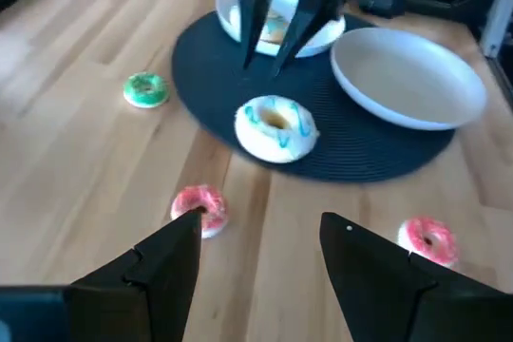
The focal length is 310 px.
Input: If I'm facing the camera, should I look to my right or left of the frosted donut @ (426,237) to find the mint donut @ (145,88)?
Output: Right
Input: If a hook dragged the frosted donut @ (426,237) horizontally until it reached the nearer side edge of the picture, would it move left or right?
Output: Right
